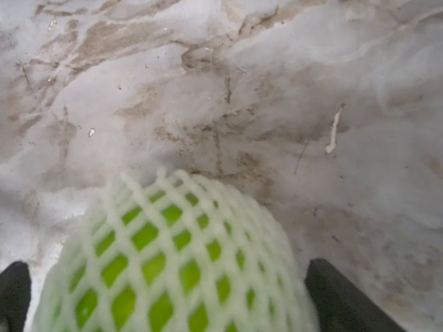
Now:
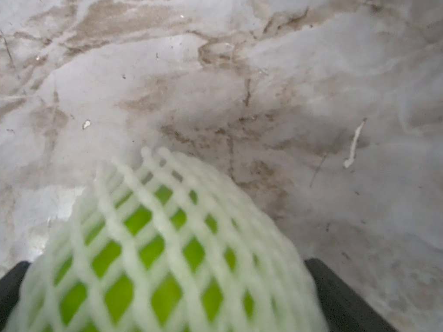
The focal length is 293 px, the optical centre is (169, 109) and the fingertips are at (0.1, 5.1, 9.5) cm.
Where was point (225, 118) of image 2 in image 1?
[210, 116]
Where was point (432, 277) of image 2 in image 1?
[428, 258]
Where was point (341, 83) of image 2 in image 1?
[316, 72]
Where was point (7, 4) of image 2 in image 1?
[23, 37]
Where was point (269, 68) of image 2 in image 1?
[246, 66]
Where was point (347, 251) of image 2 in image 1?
[336, 235]
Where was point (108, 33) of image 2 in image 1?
[104, 51]
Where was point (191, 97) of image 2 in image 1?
[178, 99]
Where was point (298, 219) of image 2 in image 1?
[285, 205]
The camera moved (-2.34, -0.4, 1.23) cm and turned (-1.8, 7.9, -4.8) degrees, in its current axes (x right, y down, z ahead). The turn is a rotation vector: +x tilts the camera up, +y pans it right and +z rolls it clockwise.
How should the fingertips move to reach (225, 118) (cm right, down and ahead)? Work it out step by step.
Same point in image 1: (210, 116)
Lens distortion: small
With the camera's turn undone = (210, 116) rotated by (1.8, -7.9, 4.8) degrees = (169, 108)
Parallax in x = 169 - 225 = -56 px
Pixels from centre = 169 - 169 = 0 px
Depth = (focal length * move right - pixels from centre * move ahead) / parallax = (293 * (-2.34) - 0 * 1.23) / (-56) = (-685.62 - 0) / (-56) = -685.62 / (-56) = 12.2 cm
Right of the camera = (x - centre x) * depth / focal length = (225 - 169) * 12.2 / 293 = 2.3 cm
Down from the camera = (y - centre y) * depth / focal length = (118 - 109) * 12.2 / 293 = 0.4 cm
Offset = (right, down, depth) - fingertips = (2.3, 0.4, 12.2) - (0.1, 5.1, 9.5) = (2.2, -4.7, 2.7) cm
Would closing now pinch that exact spot? no
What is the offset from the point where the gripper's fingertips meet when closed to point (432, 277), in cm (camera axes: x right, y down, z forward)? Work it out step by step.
Same point in image 1: (428, 258)
Lens distortion: small
With the camera's turn undone = (428, 258) rotated by (1.8, -7.9, 4.8) degrees = (349, 250)
Parallax in x = 349 - 432 = -83 px
Pixels from centre = 349 - 169 = 180 px
Depth = (focal length * move right - pixels from centre * move ahead) / parallax = (293 * (-2.34) - 180 * 1.23) / (-83) = (-685.62 - 221.4) / (-83) = -907.02 / (-83) = 10.9 cm
Right of the camera ~ 9.8 cm
Down from the camera ~ 5.9 cm
Offset = (right, down, depth) - fingertips = (9.8, 5.9, 10.9) - (0.1, 5.1, 9.5) = (9.7, 0.8, 1.4) cm
Would closing now pinch that exact spot? no
